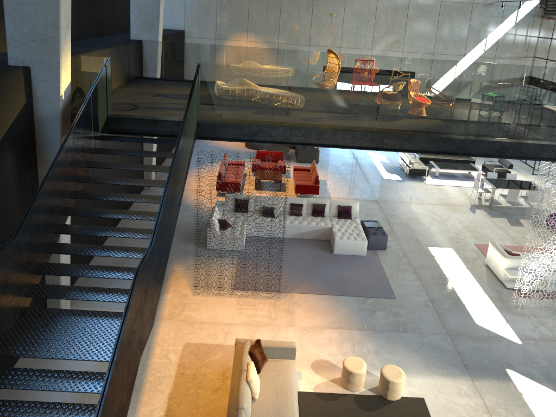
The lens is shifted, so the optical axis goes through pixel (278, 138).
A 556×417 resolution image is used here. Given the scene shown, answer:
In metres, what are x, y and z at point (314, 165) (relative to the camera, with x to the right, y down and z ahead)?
(1.28, 0.95, 16.85)

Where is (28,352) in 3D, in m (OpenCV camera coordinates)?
(-2.96, 2.54, 5.66)

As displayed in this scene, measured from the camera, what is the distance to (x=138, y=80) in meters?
13.7

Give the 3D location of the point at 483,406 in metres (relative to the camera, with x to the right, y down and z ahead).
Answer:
(3.37, 4.38, 7.80)

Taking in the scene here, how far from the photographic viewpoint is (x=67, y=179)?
24.6 ft

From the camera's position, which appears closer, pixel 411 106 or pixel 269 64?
pixel 411 106

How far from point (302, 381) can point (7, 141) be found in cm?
617

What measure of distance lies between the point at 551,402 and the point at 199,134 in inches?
304

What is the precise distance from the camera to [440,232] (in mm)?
14111

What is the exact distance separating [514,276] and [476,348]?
110 inches

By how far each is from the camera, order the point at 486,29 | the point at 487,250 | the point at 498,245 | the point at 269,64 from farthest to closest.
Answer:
the point at 269,64
the point at 486,29
the point at 487,250
the point at 498,245

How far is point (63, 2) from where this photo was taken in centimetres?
772

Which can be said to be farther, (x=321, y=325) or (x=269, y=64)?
(x=269, y=64)

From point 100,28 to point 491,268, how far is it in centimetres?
1294

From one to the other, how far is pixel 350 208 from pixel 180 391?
719 centimetres

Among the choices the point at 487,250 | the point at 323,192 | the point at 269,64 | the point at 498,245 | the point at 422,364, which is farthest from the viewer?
the point at 269,64

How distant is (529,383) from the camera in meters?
8.37

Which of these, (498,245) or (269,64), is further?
(269,64)

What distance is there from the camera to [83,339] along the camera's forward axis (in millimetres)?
5935

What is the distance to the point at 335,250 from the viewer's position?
40.5 feet

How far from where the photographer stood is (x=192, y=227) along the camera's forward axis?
43.7 feet

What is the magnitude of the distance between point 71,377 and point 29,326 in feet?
3.41

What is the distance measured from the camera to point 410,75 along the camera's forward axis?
2567 centimetres
